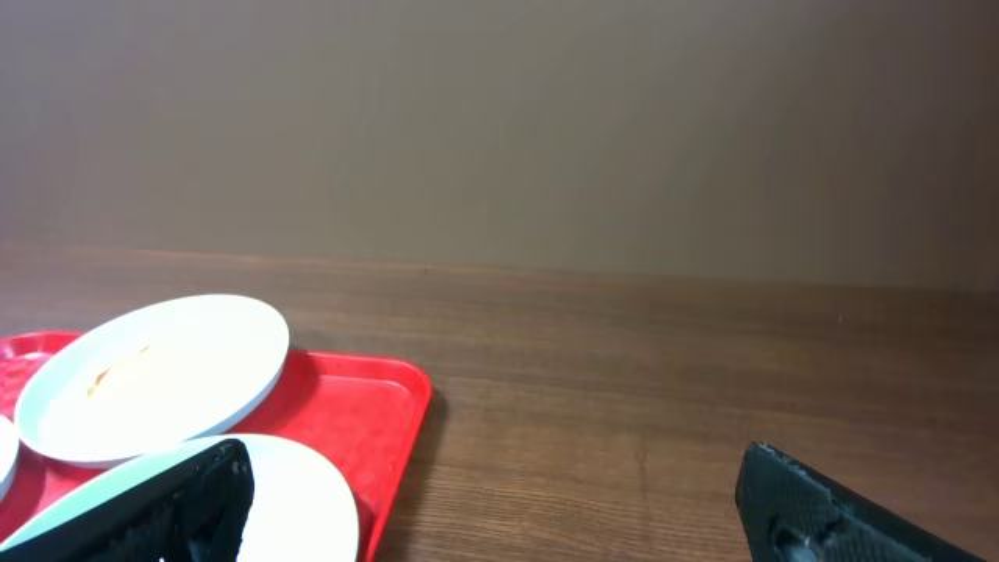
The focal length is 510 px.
quick check: the tray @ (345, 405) left or right of the tool tip
Use a full sentence. To grasp the tray, the jaws have to slide left.
How far left or right, up or down, and forward or back must the fingertips move to reach the pale mint-white plate @ (300, 528)? Use a full sentence. For the jaws to reach the pale mint-white plate @ (300, 528), they need to travel 0.109 metres left, 0.171 metres down and 0.124 metres forward.
In the approach direction, what's the distance between the fingertips and the tray? Use a full sentence. The approach-axis offset between the TCP and the tray is 0.235 metres.
